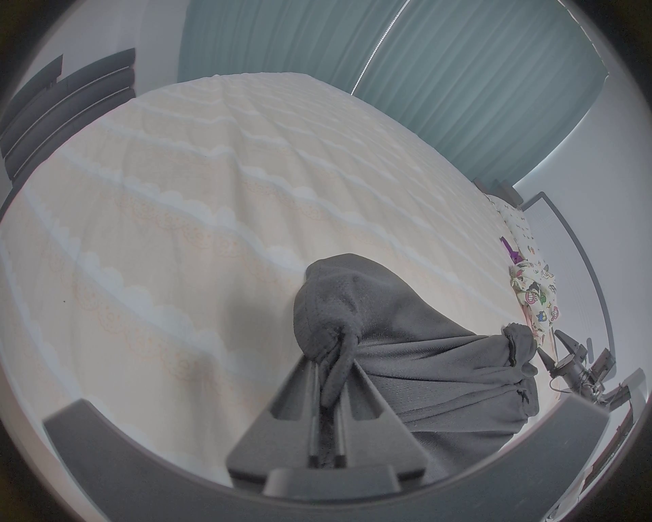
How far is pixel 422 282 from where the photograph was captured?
18.2 cm

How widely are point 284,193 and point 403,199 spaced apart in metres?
0.19

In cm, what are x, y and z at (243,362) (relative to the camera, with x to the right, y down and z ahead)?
(-4.6, 5.8, 8.7)

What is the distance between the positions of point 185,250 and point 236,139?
0.506 ft

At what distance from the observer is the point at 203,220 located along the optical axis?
0.376 feet

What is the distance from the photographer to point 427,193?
32.7 cm

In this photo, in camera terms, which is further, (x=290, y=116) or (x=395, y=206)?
(x=290, y=116)

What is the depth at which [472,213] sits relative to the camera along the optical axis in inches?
18.43

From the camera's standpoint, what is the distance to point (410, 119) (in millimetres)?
1025

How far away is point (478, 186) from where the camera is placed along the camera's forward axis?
122.8 centimetres

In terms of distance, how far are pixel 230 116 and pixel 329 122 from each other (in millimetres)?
211

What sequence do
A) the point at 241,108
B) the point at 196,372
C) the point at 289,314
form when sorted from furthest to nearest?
the point at 241,108 → the point at 289,314 → the point at 196,372

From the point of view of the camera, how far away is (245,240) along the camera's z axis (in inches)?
4.86

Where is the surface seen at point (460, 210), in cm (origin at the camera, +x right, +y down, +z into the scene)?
(37.3, -13.8, 40.1)

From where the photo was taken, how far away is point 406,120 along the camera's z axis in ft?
3.41

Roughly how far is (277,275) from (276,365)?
0.195ft

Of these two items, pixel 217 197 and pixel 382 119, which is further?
pixel 382 119

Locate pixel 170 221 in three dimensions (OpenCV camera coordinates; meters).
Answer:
(-0.114, -0.030, 0.104)

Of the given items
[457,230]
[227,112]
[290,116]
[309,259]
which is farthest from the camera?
[457,230]

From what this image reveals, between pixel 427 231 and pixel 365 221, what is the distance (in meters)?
0.12

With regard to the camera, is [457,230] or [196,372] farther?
[457,230]

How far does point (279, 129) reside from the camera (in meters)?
0.22

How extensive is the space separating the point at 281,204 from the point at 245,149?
9.6cm
